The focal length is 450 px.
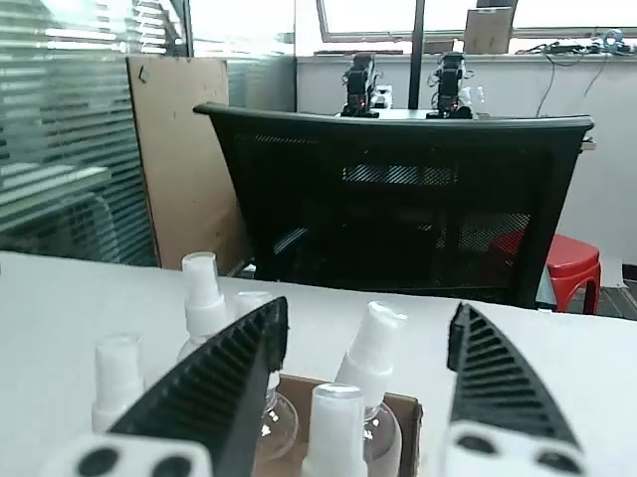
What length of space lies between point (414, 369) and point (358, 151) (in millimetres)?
319

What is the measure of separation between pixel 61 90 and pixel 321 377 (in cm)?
80.4

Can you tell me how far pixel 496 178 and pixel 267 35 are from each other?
128.9cm

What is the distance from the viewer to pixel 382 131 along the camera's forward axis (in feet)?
1.95

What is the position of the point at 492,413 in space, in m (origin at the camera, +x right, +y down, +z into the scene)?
(0.032, 0.033, 0.081)

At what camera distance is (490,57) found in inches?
70.63

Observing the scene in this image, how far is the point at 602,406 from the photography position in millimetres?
336

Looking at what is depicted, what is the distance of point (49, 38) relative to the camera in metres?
0.84

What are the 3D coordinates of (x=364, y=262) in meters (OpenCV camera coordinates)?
(0.080, 0.047, 0.695)

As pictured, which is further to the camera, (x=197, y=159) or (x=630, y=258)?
(x=630, y=258)

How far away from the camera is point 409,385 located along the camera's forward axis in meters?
0.38

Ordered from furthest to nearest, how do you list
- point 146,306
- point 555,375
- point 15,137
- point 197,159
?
point 197,159
point 15,137
point 146,306
point 555,375

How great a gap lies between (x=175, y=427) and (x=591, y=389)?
376 mm

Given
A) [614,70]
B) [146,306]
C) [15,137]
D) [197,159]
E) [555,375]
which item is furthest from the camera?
[614,70]

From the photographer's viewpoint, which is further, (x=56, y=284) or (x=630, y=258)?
(x=630, y=258)

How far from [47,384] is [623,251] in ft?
6.62

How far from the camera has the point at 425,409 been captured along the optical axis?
35.1 centimetres

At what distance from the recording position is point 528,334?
1.390 feet

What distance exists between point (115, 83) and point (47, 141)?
21.9 cm

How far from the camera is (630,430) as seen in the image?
0.31 m

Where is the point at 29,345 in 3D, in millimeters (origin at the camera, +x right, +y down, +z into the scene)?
(-292, 117, 468)

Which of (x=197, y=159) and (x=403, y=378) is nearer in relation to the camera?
(x=403, y=378)

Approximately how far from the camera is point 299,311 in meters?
0.50
